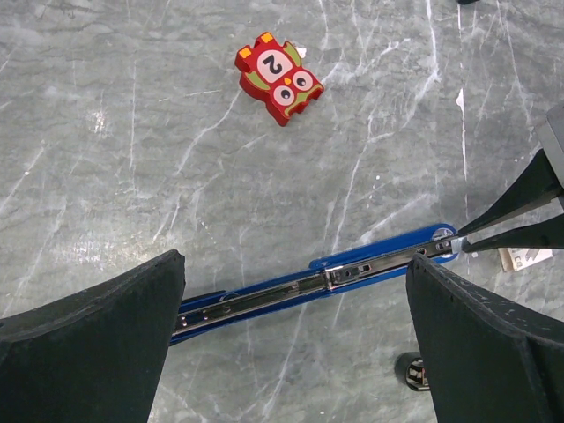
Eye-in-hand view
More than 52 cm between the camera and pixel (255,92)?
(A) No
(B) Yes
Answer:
A
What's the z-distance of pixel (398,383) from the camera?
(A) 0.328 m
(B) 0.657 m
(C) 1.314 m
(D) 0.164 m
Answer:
A
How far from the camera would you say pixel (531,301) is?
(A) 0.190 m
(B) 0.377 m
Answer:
B
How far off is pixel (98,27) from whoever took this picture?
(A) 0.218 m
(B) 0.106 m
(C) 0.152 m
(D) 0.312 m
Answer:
D
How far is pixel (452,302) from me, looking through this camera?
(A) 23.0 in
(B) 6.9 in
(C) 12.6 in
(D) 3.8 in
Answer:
D
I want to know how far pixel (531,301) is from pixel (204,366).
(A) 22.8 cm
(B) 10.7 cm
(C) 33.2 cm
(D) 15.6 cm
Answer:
C
